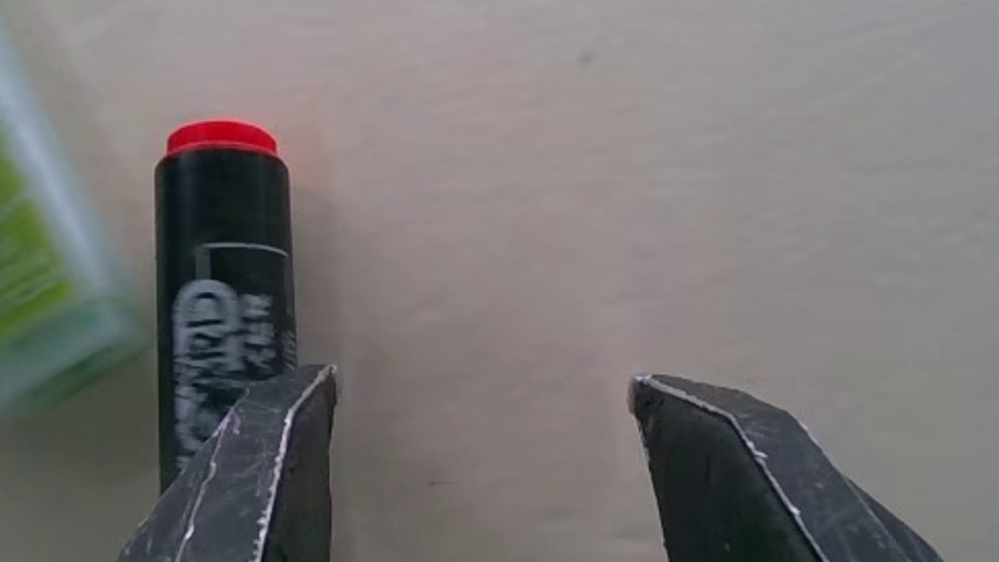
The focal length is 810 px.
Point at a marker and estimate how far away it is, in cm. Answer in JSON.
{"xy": [225, 322], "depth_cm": 10.8}
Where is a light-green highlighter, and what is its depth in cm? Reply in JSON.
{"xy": [11, 256], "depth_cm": 11.1}
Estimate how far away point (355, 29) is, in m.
0.136
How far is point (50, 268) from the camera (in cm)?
11.2
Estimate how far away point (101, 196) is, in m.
0.126
